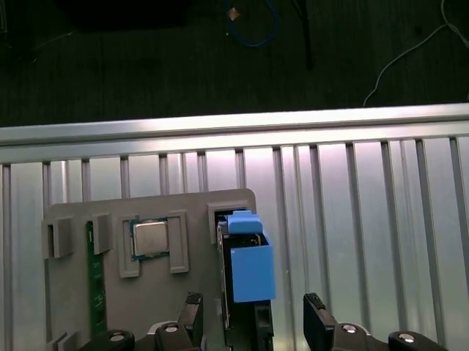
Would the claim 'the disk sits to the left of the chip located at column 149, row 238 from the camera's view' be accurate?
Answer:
no
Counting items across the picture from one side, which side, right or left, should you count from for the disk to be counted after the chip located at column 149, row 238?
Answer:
left
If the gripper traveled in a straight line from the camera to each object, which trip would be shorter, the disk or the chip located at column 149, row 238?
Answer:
the disk
